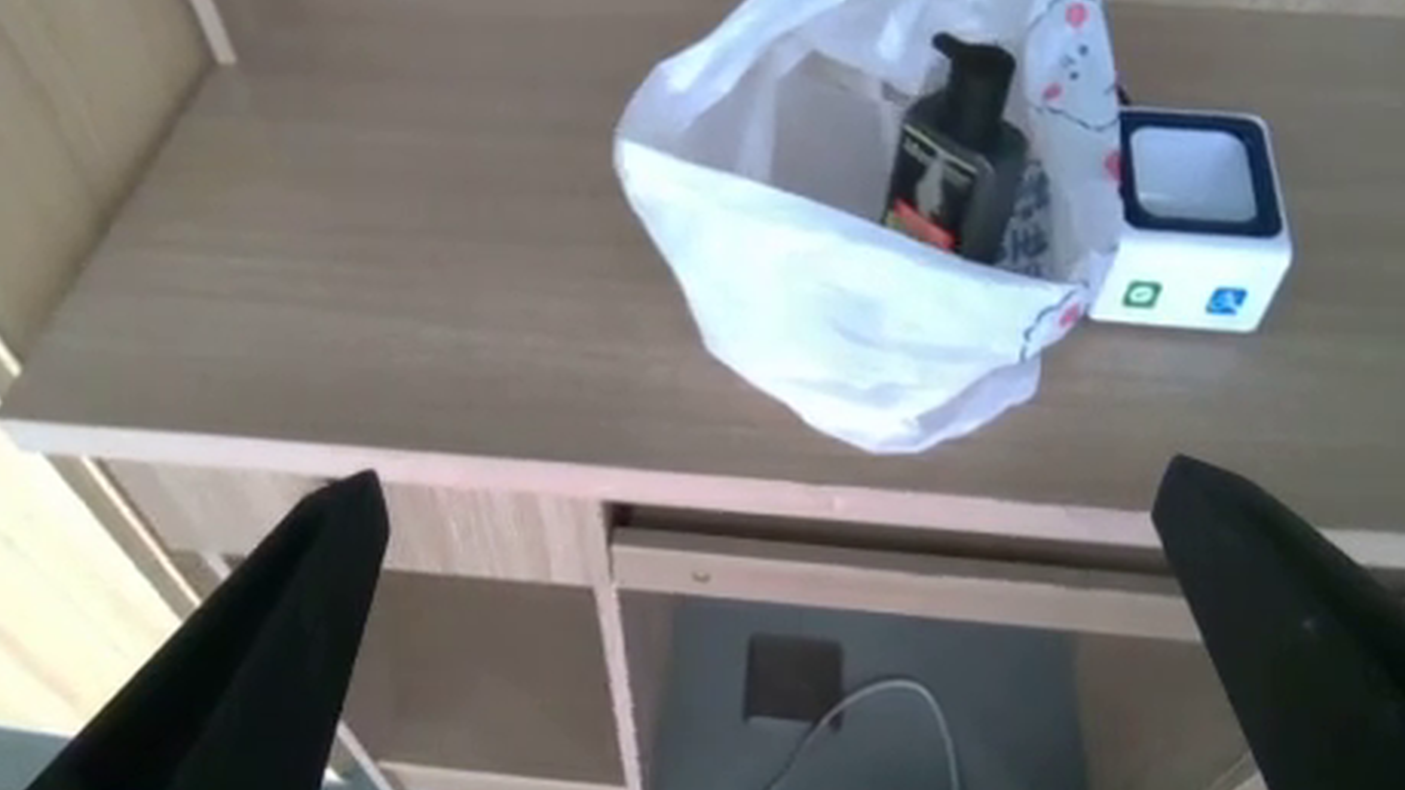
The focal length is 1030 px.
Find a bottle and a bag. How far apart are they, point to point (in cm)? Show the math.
Bottle: at (962, 151), depth ≈ 50.0 cm
Bag: at (889, 335), depth ≈ 47.2 cm
Offset across the image ≈ 10.5 cm
Depth offset = 50.0 − 47.2 = 2.8 cm
Straight-line distance = √(offset across the image² + depth offset²) = √(10.5² + 2.8²) = 10.9 cm
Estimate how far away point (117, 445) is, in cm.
52.9
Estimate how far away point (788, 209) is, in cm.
45.4
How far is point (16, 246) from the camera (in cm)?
56.7
